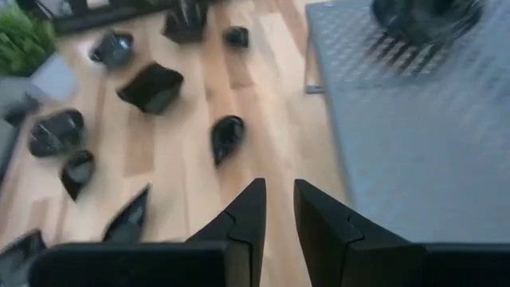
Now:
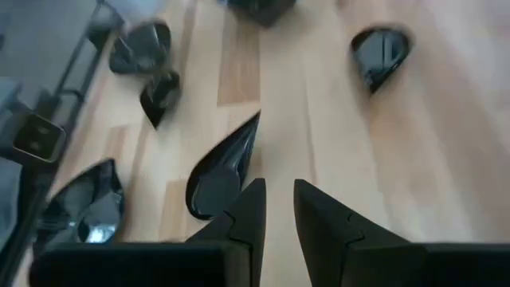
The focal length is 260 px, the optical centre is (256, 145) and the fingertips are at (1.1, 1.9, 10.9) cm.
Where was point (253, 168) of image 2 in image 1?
[149, 222]
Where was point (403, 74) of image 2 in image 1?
[241, 149]
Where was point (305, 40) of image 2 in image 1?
[185, 124]
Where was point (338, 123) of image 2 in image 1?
[202, 184]
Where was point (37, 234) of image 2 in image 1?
out of view
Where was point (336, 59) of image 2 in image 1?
[204, 139]
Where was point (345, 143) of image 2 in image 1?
[206, 198]
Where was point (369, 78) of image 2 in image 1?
[221, 151]
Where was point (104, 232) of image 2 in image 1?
out of view
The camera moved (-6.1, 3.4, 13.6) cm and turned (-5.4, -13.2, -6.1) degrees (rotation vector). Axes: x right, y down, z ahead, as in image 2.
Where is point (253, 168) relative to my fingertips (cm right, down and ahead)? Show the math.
In image 1: (149, 222)
Lens distortion: small
Without the rotation = (149, 222) rotated by (5.4, 13.2, 6.1) degrees = (210, 184)
Shift in x = 210 - 253 = -43 px
Pixels from centre = 210 - 256 = -46 px
Depth = (focal length · move right - pixels from centre · move ahead) / shift = (260 · (-6.1) - (-46) · 13.6) / (-43) = (-1586 - (-625.6)) / (-43) = -960.4 / (-43) = 22.3 cm
Right of the camera = (x - centre x) · depth / focal length = (253 - 256) · 22.3 / 260 = -0.3 cm
Down from the camera = (y - centre y) · depth / focal length = (168 - 145) · 22.3 / 260 = 2.0 cm
From the fingertips = (right, down, depth) - fingertips = (-0.3, 2.0, 22.3) - (1.1, 1.9, 10.9) = (-1.4, 0.1, 11.4) cm
Between the fingers? no
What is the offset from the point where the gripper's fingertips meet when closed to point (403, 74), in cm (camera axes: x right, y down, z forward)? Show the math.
In image 1: (241, 149)
Lens distortion: small
Without the rotation = (241, 149) rotated by (5.4, 13.2, 6.1) degrees = (302, 126)
Shift in x = 302 - 403 = -101 px
Pixels from centre = 302 - 256 = 46 px
Depth = (focal length · move right - pixels from centre · move ahead) / shift = (260 · (-6.1) - 46 · 13.6) / (-101) = (-1586 - 625.6) / (-101) = -2211.6 / (-101) = 21.9 cm
Right of the camera ≈ 12.5 cm
Down from the camera ≈ -6.1 cm
From the fingertips = (right, down, depth) - fingertips = (12.5, -6.1, 21.9) - (1.1, 1.9, 10.9) = (11.4, -8.0, 11.0) cm
Between the fingers? no
